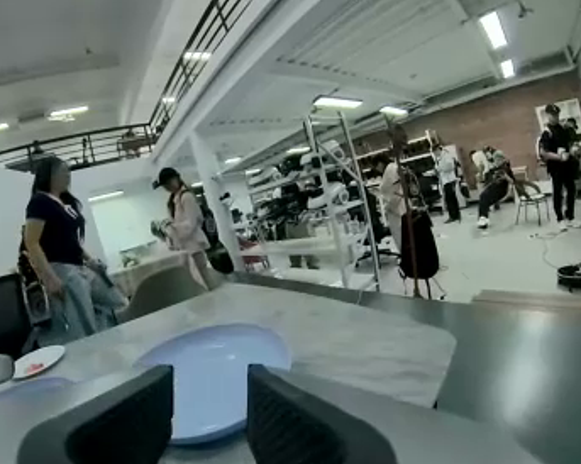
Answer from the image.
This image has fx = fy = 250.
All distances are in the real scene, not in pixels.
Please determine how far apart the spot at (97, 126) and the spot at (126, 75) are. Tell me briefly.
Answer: About 220 cm.
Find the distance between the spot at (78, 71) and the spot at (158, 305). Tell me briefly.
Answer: 756 cm or so.
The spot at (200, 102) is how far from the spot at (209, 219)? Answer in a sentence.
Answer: The distance is about 197 cm.
